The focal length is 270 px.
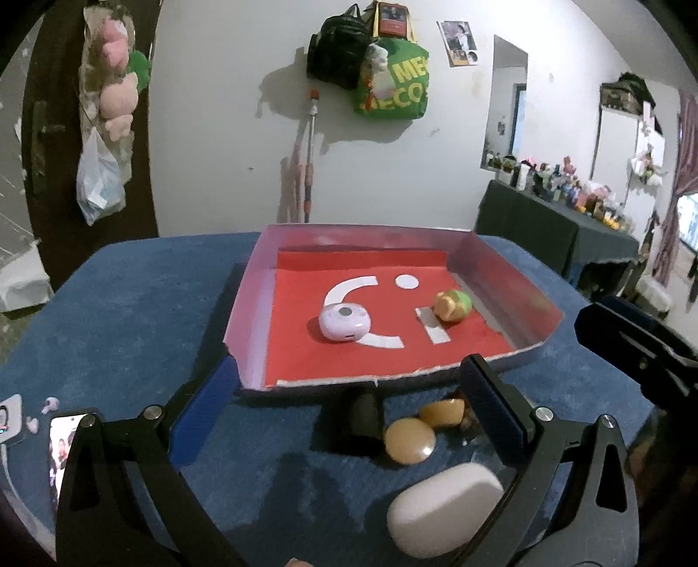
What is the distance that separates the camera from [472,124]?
1.170m

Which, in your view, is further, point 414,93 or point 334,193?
point 334,193

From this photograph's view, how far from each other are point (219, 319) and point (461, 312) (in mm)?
275

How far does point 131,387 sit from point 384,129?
131.2cm

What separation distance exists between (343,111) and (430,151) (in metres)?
0.489

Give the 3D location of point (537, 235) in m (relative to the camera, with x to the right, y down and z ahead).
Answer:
(0.923, -0.209, 1.049)

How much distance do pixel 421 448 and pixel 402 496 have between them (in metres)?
0.042

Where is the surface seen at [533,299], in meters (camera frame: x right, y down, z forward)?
(0.221, 0.024, 0.261)

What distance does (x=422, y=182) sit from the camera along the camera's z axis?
51.63 inches

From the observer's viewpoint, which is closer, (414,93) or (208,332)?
(208,332)

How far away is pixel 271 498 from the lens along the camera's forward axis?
12.9 cm

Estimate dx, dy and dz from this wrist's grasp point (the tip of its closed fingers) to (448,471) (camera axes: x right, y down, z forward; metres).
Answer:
(0.067, 0.092, 0.004)

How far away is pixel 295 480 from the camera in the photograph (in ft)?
0.471

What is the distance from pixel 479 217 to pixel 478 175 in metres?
0.261

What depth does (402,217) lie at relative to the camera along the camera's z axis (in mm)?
1398

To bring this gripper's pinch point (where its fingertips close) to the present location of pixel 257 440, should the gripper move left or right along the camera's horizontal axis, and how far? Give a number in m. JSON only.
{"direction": "left", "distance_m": 0.066}

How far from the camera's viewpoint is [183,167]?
3.385ft

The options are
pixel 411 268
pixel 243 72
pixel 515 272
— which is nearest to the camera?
pixel 515 272

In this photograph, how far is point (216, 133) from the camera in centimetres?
99.2

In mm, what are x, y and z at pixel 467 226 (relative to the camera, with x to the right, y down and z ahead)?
(741, -320, 1505)

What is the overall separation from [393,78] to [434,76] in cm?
33.6

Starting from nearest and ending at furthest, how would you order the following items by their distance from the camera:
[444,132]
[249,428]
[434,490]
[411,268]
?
1. [434,490]
2. [249,428]
3. [411,268]
4. [444,132]

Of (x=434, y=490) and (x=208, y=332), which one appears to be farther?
(x=208, y=332)

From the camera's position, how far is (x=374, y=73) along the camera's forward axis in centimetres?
83.2

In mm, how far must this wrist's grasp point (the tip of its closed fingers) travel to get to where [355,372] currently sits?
114

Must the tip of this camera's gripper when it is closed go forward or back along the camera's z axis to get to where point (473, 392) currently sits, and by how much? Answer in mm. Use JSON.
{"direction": "back", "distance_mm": 41}

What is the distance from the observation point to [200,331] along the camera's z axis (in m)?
0.258
